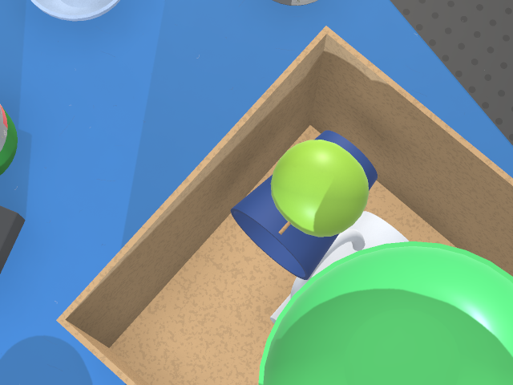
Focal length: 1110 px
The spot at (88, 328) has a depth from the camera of 77.2 cm.
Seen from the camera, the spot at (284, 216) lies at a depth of 74.1 cm.
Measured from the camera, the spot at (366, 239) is 86.0 cm away.
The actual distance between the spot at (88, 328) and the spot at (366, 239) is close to 22.9 cm.
